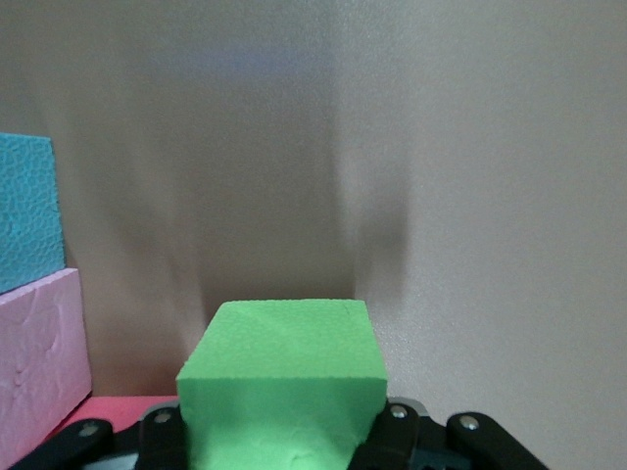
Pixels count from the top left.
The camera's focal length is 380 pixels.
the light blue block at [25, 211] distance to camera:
15cm
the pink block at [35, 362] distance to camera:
15cm
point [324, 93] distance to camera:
16cm
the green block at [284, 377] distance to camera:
10cm
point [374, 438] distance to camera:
10cm
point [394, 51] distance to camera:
16cm
